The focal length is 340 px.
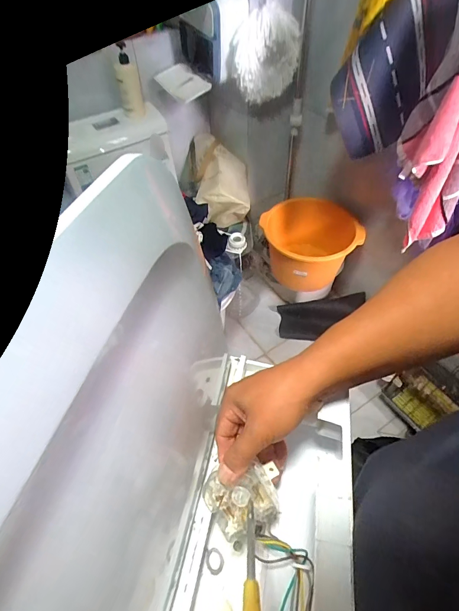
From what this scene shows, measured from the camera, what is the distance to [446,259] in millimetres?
303

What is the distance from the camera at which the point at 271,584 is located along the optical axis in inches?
13.58

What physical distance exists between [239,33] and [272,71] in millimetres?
143

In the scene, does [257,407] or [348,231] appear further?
[348,231]

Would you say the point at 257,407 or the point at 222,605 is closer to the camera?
the point at 257,407

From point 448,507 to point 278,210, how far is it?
1.042 meters

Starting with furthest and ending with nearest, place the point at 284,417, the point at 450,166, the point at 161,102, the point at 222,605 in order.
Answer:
the point at 161,102 → the point at 450,166 → the point at 222,605 → the point at 284,417

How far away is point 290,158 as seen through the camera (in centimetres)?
118.7

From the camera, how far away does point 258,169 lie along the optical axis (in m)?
1.239

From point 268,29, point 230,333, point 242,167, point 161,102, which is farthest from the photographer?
point 230,333

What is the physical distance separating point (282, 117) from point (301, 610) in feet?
3.610

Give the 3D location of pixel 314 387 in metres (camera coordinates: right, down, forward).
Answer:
(0.078, 0.075, 0.314)

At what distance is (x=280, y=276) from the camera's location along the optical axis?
50.06 inches

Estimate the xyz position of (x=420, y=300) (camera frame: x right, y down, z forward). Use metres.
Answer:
(0.168, -0.004, 0.304)

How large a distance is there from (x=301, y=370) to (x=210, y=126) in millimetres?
1023

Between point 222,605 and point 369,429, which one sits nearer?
point 222,605

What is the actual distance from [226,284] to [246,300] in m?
0.414

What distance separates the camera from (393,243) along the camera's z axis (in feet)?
3.795

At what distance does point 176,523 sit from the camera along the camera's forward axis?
1.285ft

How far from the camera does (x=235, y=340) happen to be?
4.479 feet

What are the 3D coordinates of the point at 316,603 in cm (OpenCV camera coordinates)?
(6.7, 23.0, 26.6)

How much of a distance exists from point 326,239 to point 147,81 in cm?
78.1

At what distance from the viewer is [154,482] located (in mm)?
401
